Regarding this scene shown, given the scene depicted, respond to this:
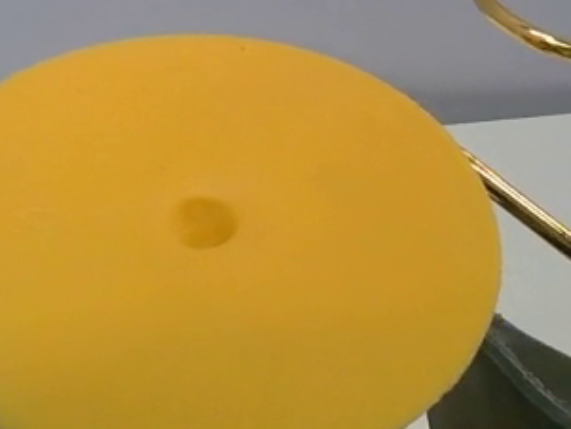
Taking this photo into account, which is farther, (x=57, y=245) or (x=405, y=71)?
(x=405, y=71)

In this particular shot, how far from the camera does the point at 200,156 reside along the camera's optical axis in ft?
0.330

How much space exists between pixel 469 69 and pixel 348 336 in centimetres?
72.7

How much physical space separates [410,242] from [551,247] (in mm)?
594

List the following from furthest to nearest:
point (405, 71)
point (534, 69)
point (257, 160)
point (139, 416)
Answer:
point (534, 69) > point (405, 71) > point (257, 160) > point (139, 416)

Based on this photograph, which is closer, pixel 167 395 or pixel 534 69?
pixel 167 395

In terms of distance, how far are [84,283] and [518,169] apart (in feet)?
2.270

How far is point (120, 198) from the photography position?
0.313ft

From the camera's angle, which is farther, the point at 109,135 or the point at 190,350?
the point at 109,135

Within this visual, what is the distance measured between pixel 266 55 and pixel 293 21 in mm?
537

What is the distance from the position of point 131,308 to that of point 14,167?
0.028 m

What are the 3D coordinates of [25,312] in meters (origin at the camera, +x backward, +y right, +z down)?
(-0.083, -0.029, 0.011)

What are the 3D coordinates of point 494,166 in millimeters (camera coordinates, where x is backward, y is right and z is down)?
(-721, 202, -47)

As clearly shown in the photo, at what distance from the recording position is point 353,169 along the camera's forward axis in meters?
0.101

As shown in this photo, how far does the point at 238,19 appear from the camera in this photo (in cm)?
60.9

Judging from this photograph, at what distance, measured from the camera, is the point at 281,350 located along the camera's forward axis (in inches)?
3.24

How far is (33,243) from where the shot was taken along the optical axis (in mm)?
90

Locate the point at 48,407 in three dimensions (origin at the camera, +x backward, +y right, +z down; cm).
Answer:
(-7.5, -2.4, 2.0)

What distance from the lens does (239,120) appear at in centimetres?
10.6

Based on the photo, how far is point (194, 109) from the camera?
0.107 metres

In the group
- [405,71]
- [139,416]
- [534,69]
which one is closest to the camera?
[139,416]

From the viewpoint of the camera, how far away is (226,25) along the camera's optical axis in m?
0.610

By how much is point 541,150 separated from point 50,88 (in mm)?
720
